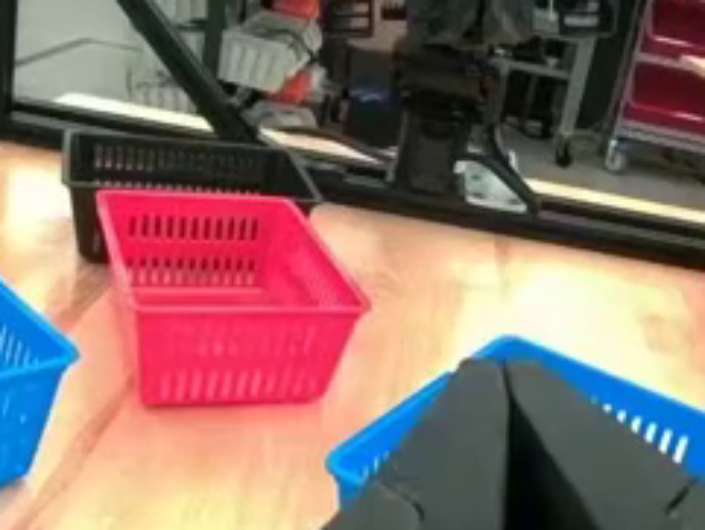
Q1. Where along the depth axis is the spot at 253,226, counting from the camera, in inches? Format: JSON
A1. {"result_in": 22.0}

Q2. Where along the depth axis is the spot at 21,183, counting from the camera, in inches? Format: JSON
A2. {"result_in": 26.8}

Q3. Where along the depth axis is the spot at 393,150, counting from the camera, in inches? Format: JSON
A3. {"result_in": 30.7}

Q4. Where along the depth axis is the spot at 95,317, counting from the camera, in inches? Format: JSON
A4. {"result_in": 20.1}

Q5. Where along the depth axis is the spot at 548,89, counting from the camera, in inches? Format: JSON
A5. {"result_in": 174.0}

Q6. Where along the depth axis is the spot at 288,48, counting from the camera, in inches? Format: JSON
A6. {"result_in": 110.2}

